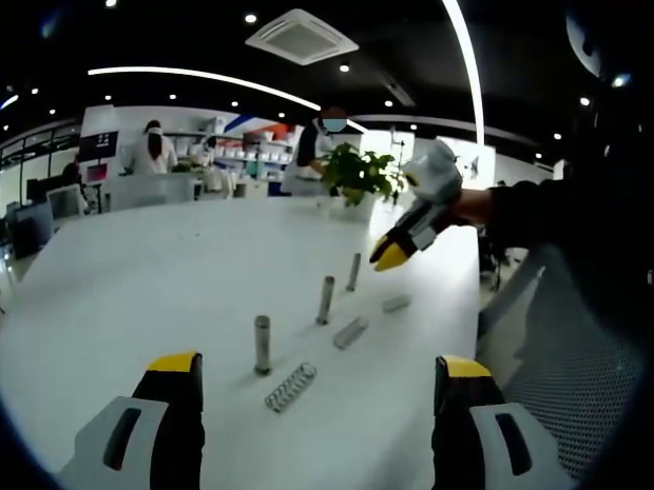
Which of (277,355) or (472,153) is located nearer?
(277,355)

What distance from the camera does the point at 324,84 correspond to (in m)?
3.53

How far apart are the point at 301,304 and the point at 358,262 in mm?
104

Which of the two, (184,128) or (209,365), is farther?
(184,128)

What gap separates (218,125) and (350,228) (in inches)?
188.68

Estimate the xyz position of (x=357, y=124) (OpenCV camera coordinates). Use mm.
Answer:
(773, -3102, 5133)

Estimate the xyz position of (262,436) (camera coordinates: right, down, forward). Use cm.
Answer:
(-4.4, 13.1, 10.6)

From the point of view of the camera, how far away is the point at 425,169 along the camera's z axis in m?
0.26

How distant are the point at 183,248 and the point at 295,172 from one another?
1304 mm

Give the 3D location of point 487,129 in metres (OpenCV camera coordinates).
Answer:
(3.176, -2.339, 3.123)

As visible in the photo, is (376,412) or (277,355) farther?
(277,355)

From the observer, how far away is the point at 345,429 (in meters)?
0.12

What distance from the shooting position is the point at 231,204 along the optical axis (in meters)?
0.99

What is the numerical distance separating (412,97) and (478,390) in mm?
4666

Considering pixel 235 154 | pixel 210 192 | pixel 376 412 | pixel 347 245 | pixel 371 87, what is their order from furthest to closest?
pixel 235 154
pixel 371 87
pixel 210 192
pixel 347 245
pixel 376 412

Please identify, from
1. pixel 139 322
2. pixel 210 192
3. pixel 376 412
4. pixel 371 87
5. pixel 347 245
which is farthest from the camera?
pixel 371 87

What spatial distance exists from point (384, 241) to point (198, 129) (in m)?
5.08

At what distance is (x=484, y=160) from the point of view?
3.55m

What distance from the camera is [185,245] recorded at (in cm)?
41.9

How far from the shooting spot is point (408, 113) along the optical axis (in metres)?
4.10

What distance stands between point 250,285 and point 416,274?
326 millimetres

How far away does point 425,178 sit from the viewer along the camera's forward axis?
267mm

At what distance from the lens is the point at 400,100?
11.840ft
